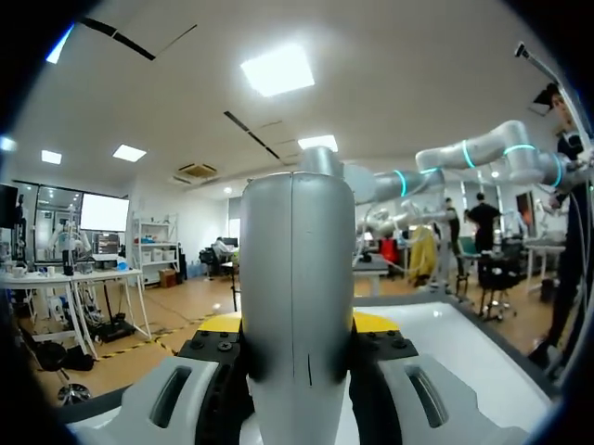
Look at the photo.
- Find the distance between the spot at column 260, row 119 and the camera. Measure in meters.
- 2.341 meters or so.
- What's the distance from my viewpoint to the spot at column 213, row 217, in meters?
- 5.612 meters or so.
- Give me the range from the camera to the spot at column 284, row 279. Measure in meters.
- Approximately 0.071 meters.
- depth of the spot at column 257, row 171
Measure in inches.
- Looks like 167.6 inches.
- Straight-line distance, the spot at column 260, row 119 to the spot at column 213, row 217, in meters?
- Roughly 4.062 meters in a straight line.
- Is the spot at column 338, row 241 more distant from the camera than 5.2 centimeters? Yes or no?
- Yes
